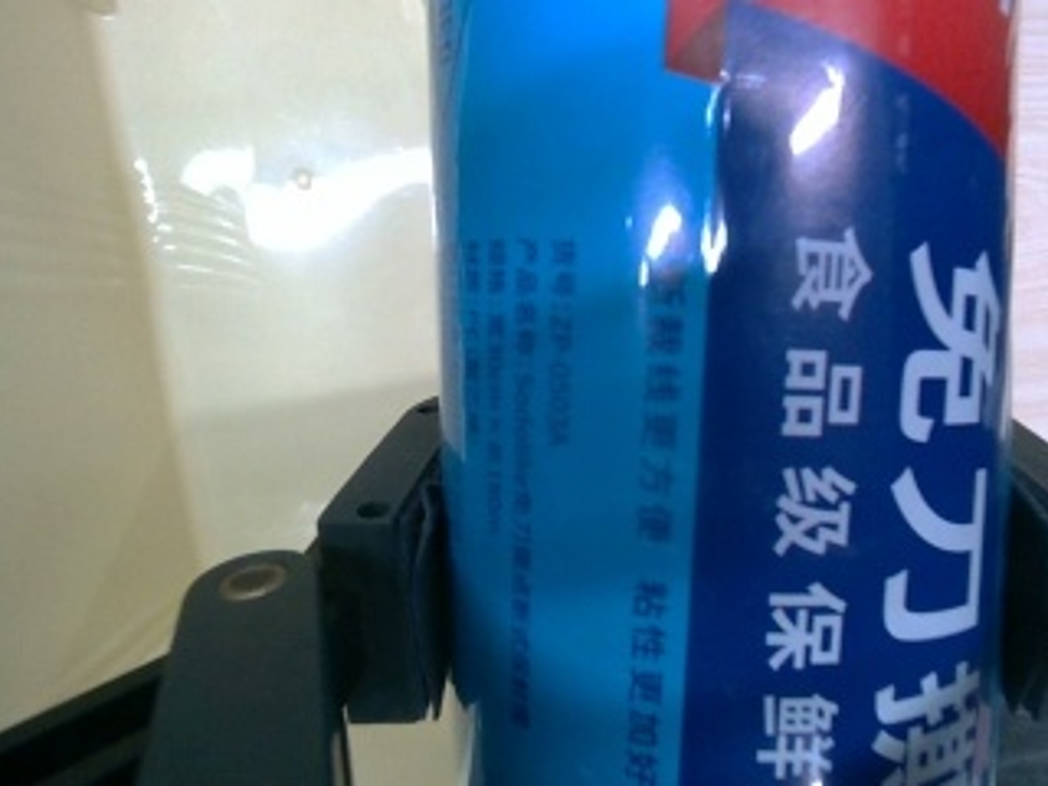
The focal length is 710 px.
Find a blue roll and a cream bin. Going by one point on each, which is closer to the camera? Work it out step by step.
Blue roll: at (718, 394), depth ≈ 5.6 cm
Cream bin: at (178, 329), depth ≈ 30.9 cm
Depths: 5.6 < 30.9
Answer: blue roll
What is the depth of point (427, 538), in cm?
7.4
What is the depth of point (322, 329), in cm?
32.1
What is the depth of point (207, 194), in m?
0.304
